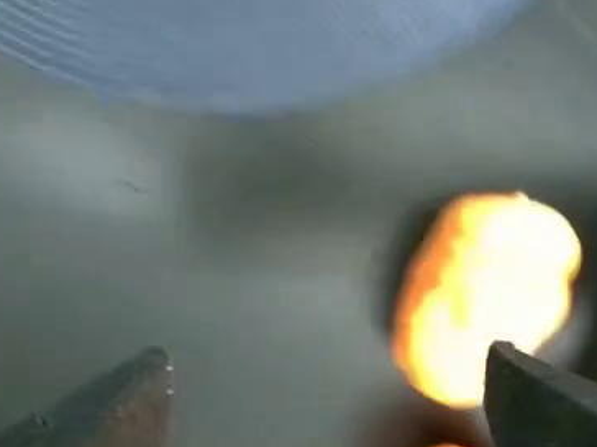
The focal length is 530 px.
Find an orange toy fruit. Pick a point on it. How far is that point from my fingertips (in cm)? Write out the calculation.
Where the fingertips would meet: at (340, 372), depth ≈ 10.9 cm
Orange toy fruit: at (494, 269), depth ≈ 20.2 cm
Forward = object depth − fingertip depth = 20.2 − 10.9 = 9.3 cm
Right of the fingertips ≈ 6.8 cm
Down from the fingertips ≈ -2.3 cm
Straight-line distance = √(forward² + right² + down²) = √(9.3² + 6.8² + (-2.3)²) = 11.7 cm
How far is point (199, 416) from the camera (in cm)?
27.6
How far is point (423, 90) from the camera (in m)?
0.23
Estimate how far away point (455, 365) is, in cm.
21.2
